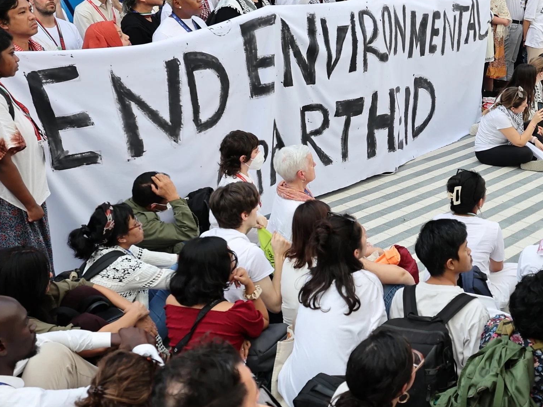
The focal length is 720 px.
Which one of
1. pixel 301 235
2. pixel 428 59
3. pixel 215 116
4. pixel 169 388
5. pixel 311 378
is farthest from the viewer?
pixel 428 59

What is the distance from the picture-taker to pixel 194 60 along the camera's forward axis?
513cm

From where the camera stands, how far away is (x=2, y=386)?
234 centimetres

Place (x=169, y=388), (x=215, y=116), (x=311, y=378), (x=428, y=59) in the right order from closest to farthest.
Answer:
(x=169, y=388), (x=311, y=378), (x=215, y=116), (x=428, y=59)

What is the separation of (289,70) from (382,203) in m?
1.35

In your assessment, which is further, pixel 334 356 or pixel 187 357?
pixel 334 356

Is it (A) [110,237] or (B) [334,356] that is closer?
(B) [334,356]

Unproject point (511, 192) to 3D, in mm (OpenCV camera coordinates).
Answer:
(2170, -104, 6211)

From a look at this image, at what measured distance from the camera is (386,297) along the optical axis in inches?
148

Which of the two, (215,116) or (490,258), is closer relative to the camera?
(490,258)

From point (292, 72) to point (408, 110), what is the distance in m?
1.63

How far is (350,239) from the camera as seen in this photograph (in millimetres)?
2946

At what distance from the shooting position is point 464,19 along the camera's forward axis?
23.6ft

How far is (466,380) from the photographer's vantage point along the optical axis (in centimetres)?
253

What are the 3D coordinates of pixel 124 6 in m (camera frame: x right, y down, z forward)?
(-1.37, -1.92, 7.49)

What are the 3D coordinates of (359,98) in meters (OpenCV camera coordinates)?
(0.79, -0.92, 6.27)

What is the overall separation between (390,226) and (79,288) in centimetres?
274

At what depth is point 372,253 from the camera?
4476 millimetres

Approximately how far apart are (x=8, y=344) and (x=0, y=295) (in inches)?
22.7

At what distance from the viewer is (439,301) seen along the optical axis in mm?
2990

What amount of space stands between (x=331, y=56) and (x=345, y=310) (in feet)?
11.3

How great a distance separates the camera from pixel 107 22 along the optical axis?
17.3 feet

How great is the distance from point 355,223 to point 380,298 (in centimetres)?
34
